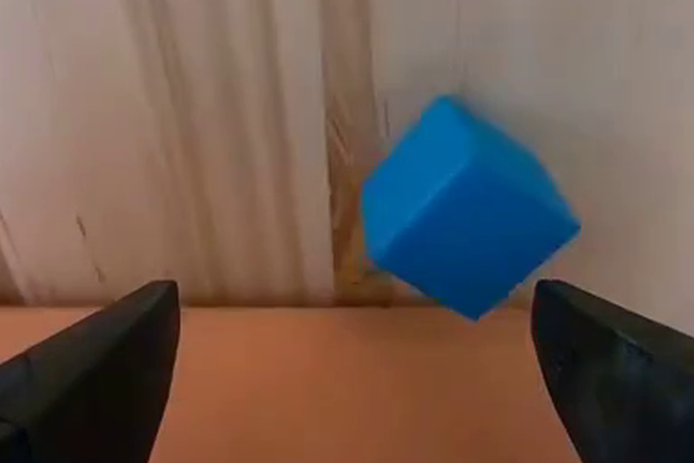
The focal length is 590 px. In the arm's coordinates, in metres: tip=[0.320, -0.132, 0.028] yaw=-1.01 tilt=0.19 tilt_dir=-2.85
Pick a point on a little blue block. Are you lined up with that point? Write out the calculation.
Little blue block: at (467, 210)
Spot straight below the gripper: (360, 248)
Offset right in the image: about 0.019 m
Offset up in the image: about 0.015 m
Image right, in the arm's axes = (cos(yaw), sin(yaw)) = (cos(-1.01), sin(-1.01)) = (0.532, -0.847)
Image up, in the arm's axes = (-sin(yaw), cos(yaw)) = (0.847, 0.532)
Move = offset right * image right + offset up * image up = 0.019 * (0.532, -0.847) + 0.015 * (0.847, 0.532) = (0.023, -0.008) m
New position = tip + move = (0.320, -0.132) + (0.023, -0.008) = (0.343, -0.140) m
Distance to move = sqrt(0.023^2 + (-0.008)^2) = 0.024 m
Lined up (within 0.02 m)? 0.024 >= 0.02, so no
